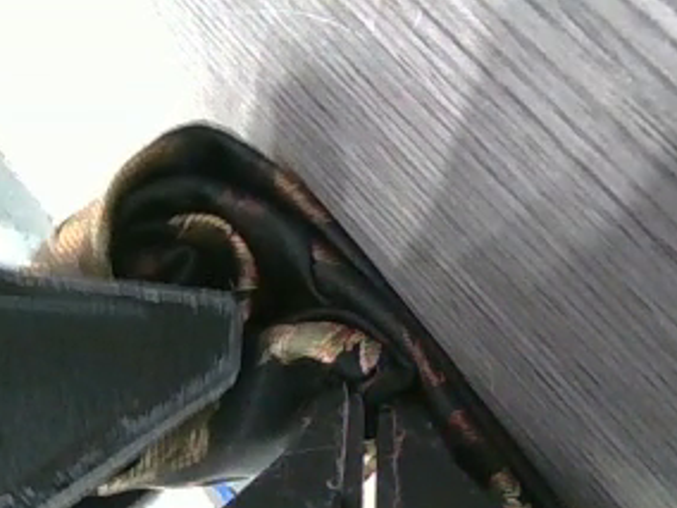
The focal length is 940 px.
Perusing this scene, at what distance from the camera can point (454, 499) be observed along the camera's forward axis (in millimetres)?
93

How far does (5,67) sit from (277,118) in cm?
17.0

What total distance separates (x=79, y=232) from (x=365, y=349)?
47mm

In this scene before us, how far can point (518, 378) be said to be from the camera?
12.2cm

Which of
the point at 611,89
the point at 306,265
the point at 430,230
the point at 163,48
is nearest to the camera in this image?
the point at 611,89

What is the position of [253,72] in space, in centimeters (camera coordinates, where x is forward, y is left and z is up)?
(13.8, 1.2, 2.6)

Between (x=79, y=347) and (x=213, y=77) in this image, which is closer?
(x=79, y=347)

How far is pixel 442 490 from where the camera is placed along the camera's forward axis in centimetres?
9.6

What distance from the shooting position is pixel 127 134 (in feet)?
0.700

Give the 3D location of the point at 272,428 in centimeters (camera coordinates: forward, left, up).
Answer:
(14.2, 1.0, -2.7)

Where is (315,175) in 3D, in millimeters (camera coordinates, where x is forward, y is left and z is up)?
(140, 3, 12)

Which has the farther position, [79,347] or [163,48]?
[163,48]

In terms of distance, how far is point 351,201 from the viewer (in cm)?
13.5

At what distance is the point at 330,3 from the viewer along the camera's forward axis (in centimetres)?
11.0

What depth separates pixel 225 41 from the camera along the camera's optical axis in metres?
0.141

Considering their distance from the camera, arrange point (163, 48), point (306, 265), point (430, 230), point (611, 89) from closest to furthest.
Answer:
point (611, 89) < point (430, 230) < point (306, 265) < point (163, 48)

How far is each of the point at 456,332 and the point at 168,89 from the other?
7.6 centimetres

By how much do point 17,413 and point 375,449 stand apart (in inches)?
1.85

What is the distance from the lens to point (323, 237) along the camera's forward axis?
0.141 m

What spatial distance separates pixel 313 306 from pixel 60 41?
0.110m

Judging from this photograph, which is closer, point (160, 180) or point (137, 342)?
point (137, 342)

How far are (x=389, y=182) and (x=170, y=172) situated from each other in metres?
0.043

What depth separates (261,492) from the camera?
9.7cm
